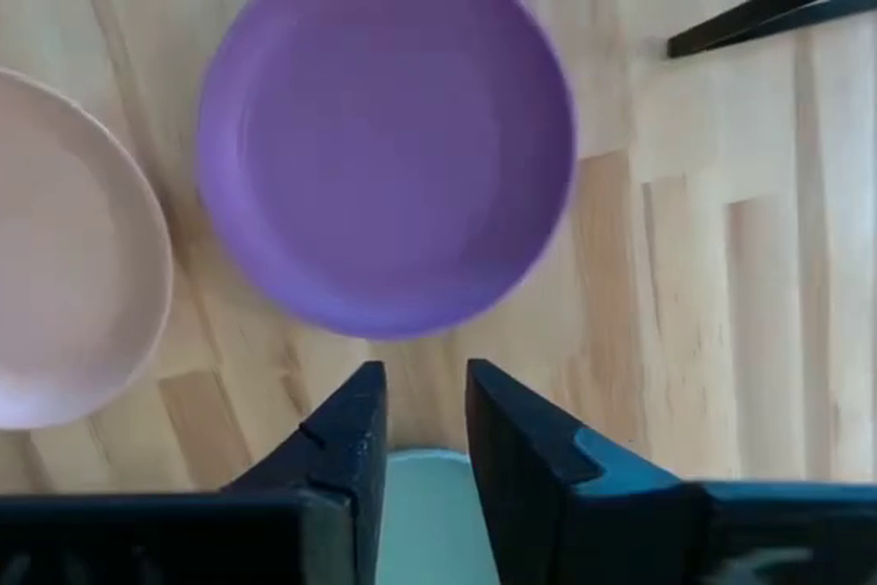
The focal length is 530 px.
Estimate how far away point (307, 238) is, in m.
0.30
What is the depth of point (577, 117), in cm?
29.4
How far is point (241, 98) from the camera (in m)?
0.27
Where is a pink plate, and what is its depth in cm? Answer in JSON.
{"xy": [8, 249], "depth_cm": 29.9}
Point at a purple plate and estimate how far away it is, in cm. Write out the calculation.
Position in the image: (385, 135)
Edges: (198, 169), (572, 169)
Apparent size = 572 − 198 = 374 px
Actual size ≈ 19.6 cm
Depth = focal length × actual size / apparent size = 530 × 19.6 / 374 = 27.8 cm
